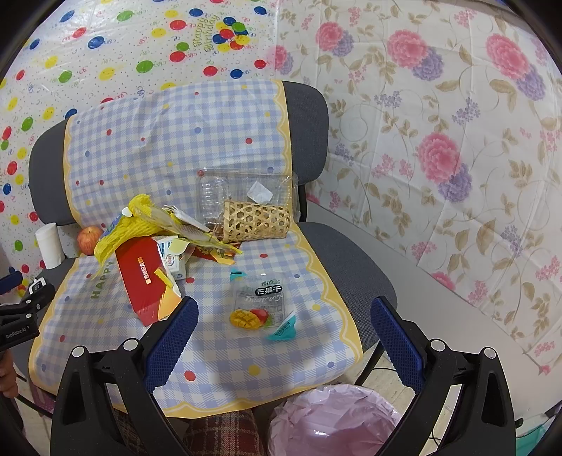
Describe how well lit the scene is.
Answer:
The scene is brightly and fairly evenly lit.
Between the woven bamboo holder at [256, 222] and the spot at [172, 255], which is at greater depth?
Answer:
The woven bamboo holder.
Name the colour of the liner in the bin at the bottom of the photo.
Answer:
Pale pinkish purple.
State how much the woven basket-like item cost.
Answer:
Can't tell from the photo.
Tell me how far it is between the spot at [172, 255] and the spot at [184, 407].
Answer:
22.8 centimetres.
